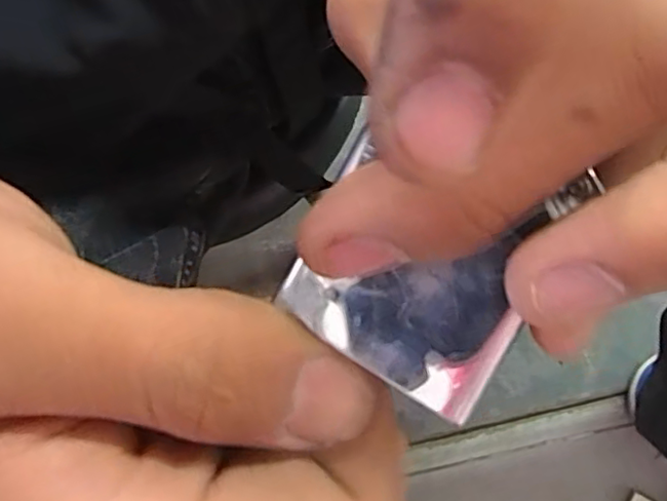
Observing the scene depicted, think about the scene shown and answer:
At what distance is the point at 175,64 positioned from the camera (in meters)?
0.21

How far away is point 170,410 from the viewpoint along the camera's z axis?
86 millimetres

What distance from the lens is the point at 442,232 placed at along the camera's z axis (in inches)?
3.16

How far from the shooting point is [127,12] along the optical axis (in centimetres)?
19.2

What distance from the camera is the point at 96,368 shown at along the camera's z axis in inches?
3.23

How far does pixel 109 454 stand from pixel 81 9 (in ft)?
0.48

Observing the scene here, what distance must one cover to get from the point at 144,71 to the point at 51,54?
0.03m

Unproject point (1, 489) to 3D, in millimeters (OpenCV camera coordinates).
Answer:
(-42, 30, 82)

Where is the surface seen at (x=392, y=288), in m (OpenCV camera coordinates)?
(0.009, 0.005, 0.094)

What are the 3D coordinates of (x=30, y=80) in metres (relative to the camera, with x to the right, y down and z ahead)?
(-0.090, -0.051, 0.187)

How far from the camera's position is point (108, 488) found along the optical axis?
8.7 cm

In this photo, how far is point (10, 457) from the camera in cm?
8.4

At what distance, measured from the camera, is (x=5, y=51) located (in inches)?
7.12

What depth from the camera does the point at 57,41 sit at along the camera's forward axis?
18.7 centimetres

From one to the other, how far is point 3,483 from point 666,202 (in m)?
0.09
